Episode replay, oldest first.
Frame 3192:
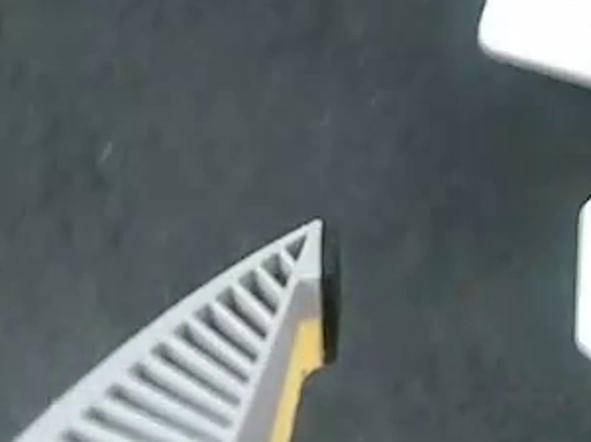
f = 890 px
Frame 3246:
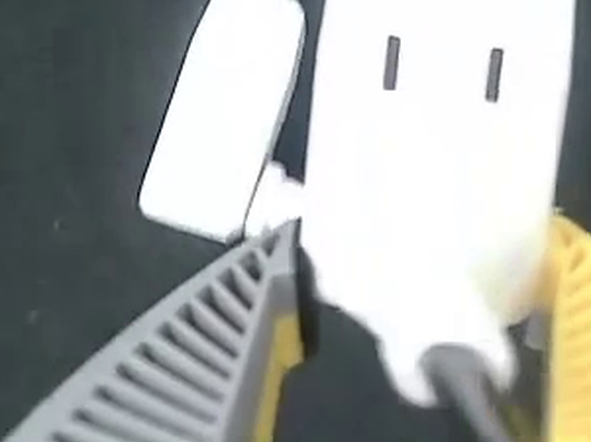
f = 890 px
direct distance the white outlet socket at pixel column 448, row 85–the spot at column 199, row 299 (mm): 41
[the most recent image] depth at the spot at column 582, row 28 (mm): 186
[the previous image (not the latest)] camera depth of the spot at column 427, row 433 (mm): 178
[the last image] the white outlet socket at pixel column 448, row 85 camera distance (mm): 114
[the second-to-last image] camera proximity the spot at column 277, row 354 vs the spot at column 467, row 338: spot at column 277, row 354
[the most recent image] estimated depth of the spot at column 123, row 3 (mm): 207
